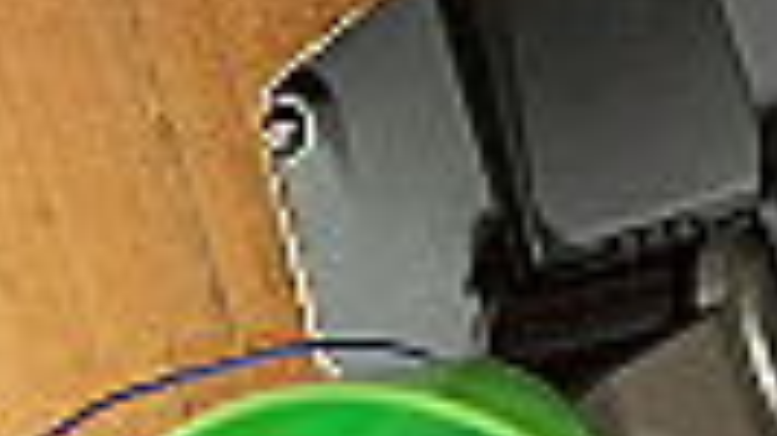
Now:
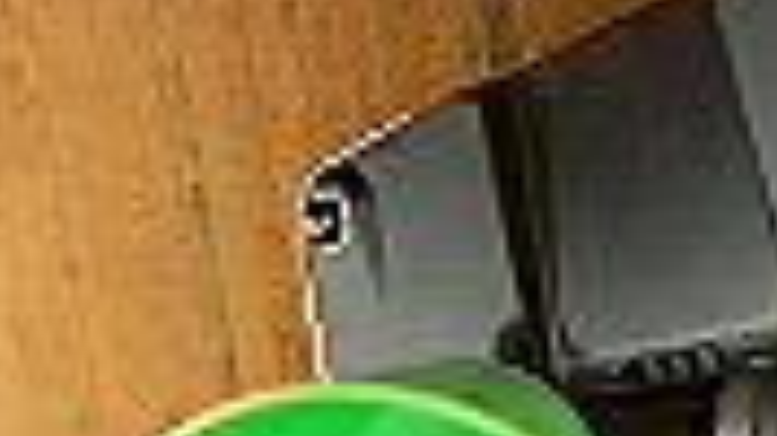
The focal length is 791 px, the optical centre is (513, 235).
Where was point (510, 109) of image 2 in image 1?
out of view
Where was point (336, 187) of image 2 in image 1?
[292, 92]
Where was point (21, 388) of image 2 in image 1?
[14, 337]
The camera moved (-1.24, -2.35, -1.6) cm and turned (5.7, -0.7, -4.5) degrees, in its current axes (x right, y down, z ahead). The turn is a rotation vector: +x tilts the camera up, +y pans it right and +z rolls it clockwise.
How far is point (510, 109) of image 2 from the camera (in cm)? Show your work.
In image 1: out of view, so can't triangulate
Depth ~ 60.8 cm
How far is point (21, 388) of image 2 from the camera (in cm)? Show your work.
In image 1: (14, 337)
Lens distortion: small
Corrected for the turn = (14, 337) rotated by (-5.7, 0.7, 4.5) degrees = (10, 377)
Parallax in x = 10 - 21 = -11 px
Pixels from centre = 10 - 513 = -503 px
Depth = (focal length * move right - pixels from centre * move ahead) / parallax = (791 * (-1.24) - (-503) * (-1.6)) / (-11) = (-980.84 - 804.8) / (-11) = -1785.64 / (-11) = 162.3 cm
